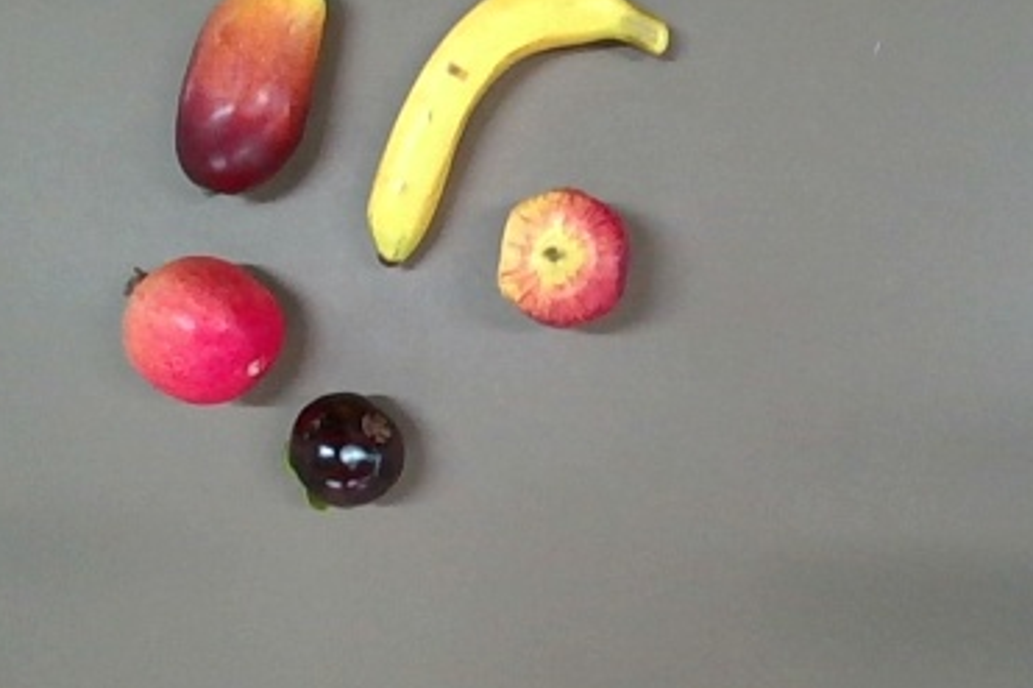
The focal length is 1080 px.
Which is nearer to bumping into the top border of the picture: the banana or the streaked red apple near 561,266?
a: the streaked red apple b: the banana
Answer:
b
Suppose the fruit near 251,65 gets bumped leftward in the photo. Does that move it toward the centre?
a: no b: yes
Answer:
a
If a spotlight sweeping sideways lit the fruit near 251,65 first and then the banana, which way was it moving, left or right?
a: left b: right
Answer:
b
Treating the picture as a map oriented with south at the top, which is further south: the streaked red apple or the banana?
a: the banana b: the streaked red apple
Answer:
a
